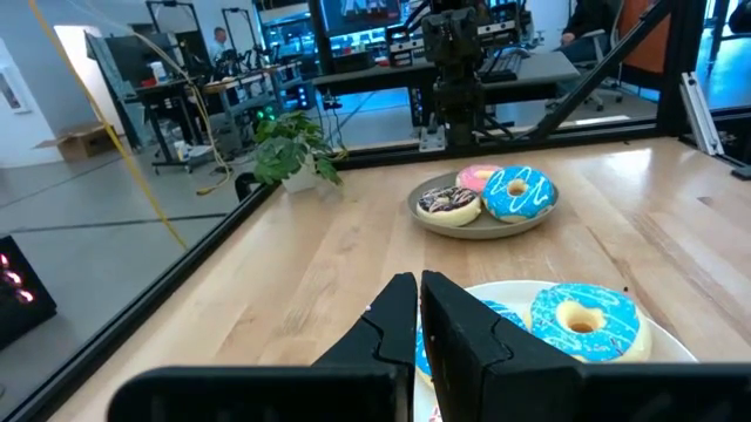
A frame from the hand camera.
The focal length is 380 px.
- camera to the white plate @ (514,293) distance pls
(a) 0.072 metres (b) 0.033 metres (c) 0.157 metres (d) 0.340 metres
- d
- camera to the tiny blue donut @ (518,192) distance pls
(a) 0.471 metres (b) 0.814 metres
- a
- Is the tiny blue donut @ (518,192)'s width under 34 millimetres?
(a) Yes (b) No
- b
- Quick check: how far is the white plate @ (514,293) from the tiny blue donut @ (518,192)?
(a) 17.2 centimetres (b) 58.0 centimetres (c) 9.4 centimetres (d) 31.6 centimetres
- a
